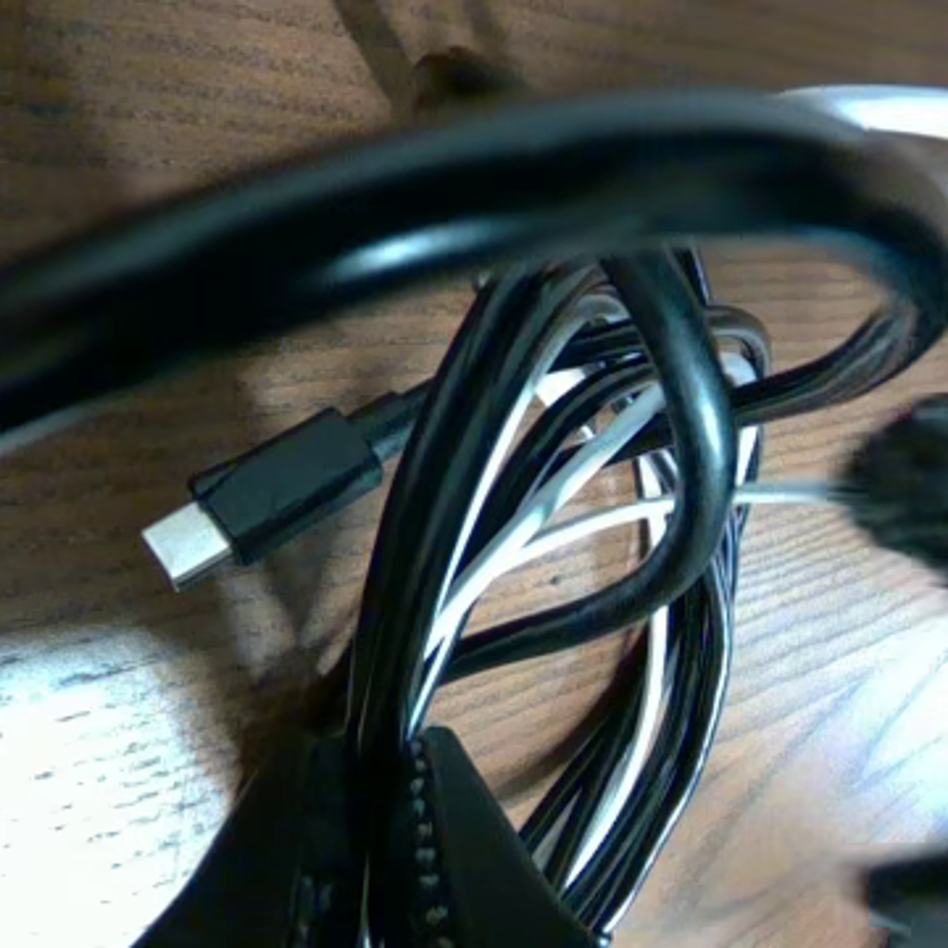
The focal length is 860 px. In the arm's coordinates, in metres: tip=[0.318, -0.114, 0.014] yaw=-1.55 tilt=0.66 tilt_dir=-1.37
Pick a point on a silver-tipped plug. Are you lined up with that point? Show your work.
Silver-tipped plug: at (238, 517)
Spot straight below the gripper: (239, 668)
Gap right in the image ≈ -0.002 m
Gap up in the image ≈ 0.023 m
Image right, in the arm's axes = (cos(yaw), sin(yaw)) = (cos(-1.55), sin(-1.55)) = (0.021, -1.000)
Image up, in the arm's axes = (-sin(yaw), cos(yaw)) = (1.000, 0.021)
Move = gap right × image right + gap up × image up = -0.002 × (0.021, -1.000) + 0.023 × (1.000, 0.021) = (0.023, 0.002) m
New position = tip + move = (0.318, -0.114) + (0.023, 0.002) = (0.341, -0.112) m
Distance to move = √(0.023² + 0.002²) = 0.023 m
Lined up (within 0.02 m)? 0.023 ≥ 0.02, so no
